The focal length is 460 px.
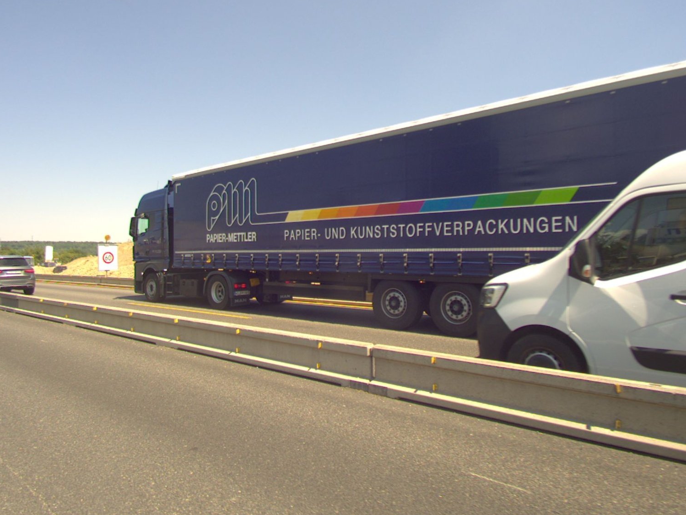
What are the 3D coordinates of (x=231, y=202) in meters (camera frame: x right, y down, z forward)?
(-3.03, -1.45, 12.20)

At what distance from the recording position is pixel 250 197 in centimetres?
1173

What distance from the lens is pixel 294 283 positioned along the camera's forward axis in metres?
12.9

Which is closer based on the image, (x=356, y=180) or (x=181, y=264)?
(x=356, y=180)

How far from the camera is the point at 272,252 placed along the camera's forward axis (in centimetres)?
1126

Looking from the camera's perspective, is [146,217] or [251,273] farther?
[146,217]

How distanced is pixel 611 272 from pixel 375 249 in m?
5.25

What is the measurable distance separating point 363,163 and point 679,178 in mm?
8042

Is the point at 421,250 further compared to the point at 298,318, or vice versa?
the point at 298,318

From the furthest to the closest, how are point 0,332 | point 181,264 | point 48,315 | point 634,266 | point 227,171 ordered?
1. point 181,264
2. point 227,171
3. point 48,315
4. point 0,332
5. point 634,266

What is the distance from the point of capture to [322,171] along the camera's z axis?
10.2 metres

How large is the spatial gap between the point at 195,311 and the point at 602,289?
34.5ft

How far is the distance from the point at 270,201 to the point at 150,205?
20.0ft

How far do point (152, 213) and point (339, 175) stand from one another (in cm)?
796

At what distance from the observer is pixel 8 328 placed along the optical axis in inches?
369

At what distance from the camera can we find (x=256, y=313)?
40.7 feet

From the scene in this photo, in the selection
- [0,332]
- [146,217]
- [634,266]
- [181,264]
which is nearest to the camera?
[634,266]

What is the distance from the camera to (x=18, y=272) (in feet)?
53.6

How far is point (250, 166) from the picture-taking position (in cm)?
1176

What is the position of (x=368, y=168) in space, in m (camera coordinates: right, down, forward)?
(0.50, -1.79, 9.52)

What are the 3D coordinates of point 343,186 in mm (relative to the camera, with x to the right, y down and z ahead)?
(9, -1503, 9905)

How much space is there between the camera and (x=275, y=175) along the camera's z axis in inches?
442

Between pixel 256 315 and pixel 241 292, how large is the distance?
3.14 ft
